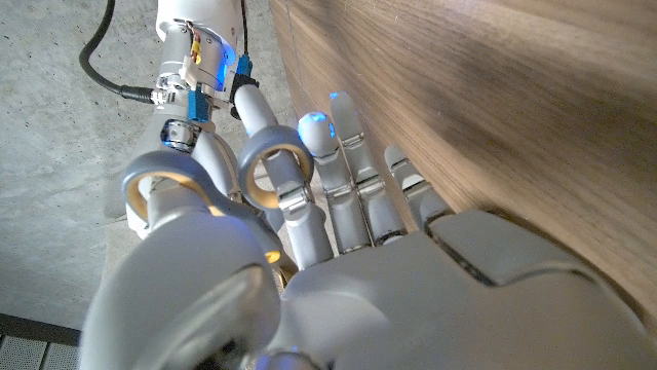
[INFO] nearest to cam (the spot at (430, 112)|the spot at (488, 140)): spot at (488, 140)
[INFO] the table @ (493, 113) ↔ the spot at (93, 167) distance (cm): 112.6
[INFO] the table @ (493, 113) distance from lens (cm): 15.9
